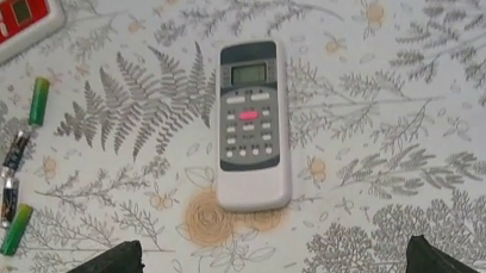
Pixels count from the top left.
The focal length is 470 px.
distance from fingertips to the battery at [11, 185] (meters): 0.33
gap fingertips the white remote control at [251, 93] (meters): 0.22
